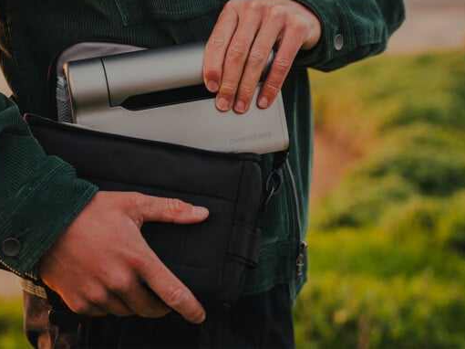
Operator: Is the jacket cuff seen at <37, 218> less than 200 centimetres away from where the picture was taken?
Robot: Yes
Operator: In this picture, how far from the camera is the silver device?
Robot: About 108.1 centimetres
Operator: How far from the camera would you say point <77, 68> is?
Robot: About 105.6 centimetres
